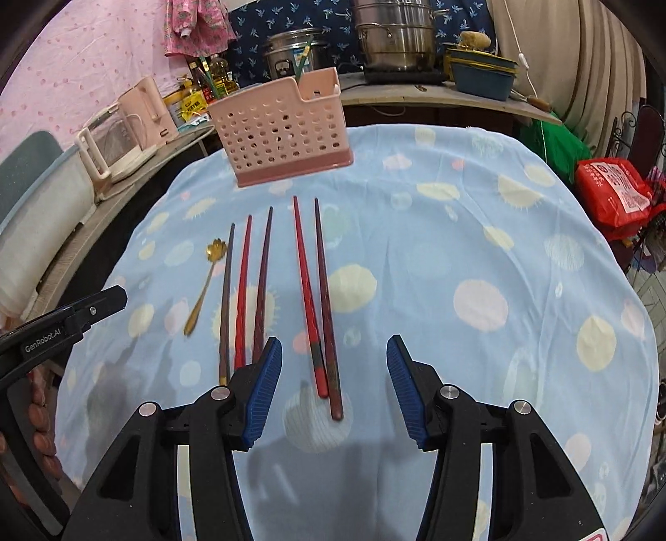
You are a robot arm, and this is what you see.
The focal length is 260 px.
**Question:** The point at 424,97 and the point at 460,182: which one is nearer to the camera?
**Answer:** The point at 460,182

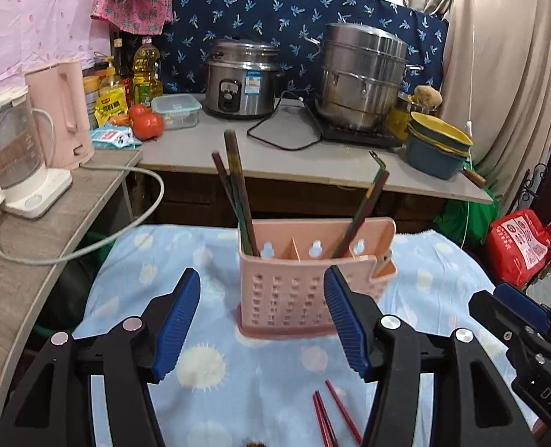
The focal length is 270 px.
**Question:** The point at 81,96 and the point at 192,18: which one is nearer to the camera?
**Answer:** The point at 81,96

